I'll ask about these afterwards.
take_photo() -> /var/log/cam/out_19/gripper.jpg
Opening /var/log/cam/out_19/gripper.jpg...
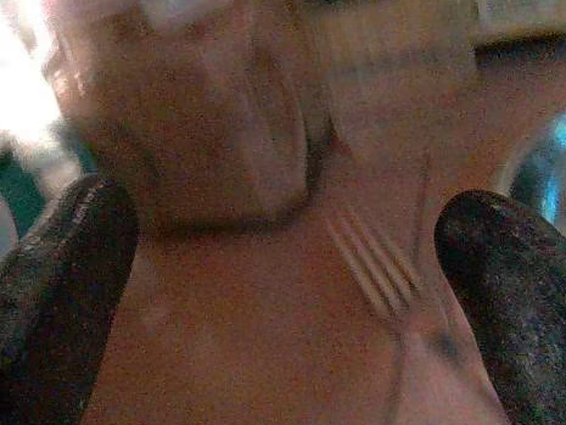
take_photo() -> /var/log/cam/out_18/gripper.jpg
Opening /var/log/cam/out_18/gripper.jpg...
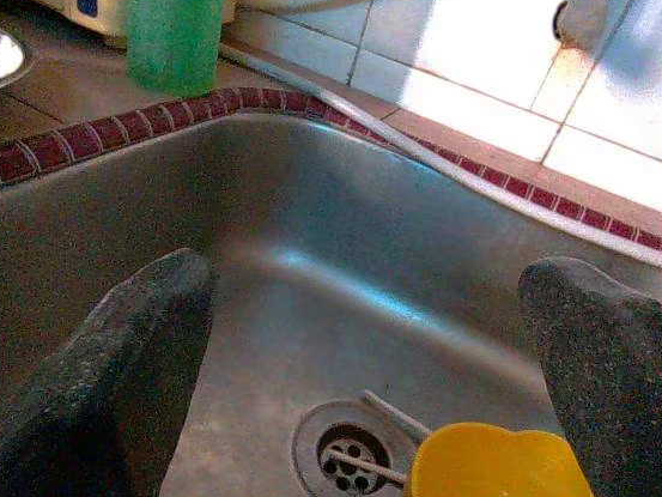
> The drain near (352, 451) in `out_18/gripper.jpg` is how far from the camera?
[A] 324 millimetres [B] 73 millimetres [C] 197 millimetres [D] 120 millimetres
[A]
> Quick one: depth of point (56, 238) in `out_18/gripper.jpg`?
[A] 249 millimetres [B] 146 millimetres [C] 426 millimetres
[A]
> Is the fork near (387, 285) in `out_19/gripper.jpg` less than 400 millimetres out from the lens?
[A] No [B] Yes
[B]
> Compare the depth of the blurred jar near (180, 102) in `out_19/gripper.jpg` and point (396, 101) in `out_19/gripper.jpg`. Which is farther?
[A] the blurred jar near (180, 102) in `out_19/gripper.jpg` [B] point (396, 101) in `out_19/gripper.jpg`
[B]
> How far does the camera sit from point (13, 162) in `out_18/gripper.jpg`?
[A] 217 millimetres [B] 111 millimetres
[A]
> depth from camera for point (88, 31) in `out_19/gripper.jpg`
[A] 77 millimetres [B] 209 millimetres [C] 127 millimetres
[B]
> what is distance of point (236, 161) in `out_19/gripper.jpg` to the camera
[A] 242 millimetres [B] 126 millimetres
[A]
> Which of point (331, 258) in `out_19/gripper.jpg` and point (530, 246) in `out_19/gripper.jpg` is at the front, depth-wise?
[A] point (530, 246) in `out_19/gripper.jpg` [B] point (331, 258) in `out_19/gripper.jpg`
[A]
